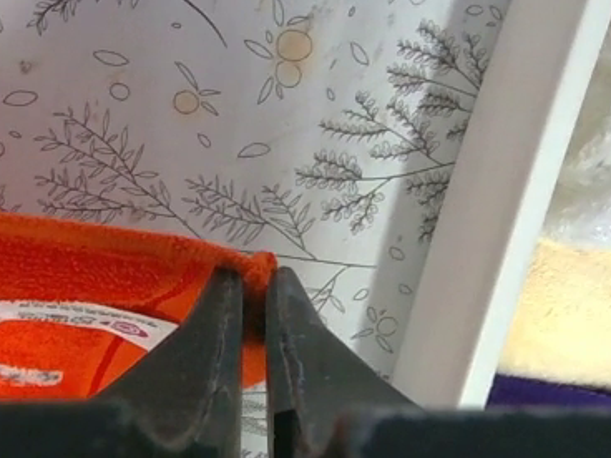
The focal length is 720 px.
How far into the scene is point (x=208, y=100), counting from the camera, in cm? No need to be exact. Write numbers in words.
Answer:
Twenty-four centimetres.
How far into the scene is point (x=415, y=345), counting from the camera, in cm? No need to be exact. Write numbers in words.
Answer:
Twenty-six centimetres.
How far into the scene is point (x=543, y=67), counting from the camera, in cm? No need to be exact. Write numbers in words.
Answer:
Twenty-one centimetres.
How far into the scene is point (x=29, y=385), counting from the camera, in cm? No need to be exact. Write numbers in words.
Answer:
Twenty centimetres.
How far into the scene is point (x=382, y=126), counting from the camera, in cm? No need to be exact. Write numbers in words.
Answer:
Twenty-seven centimetres.
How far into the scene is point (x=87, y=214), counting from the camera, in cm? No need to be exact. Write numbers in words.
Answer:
Twenty-four centimetres.
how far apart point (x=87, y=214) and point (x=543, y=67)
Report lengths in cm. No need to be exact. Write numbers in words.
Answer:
Fifteen centimetres.
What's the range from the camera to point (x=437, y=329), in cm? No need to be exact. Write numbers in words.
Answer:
Twenty-four centimetres.
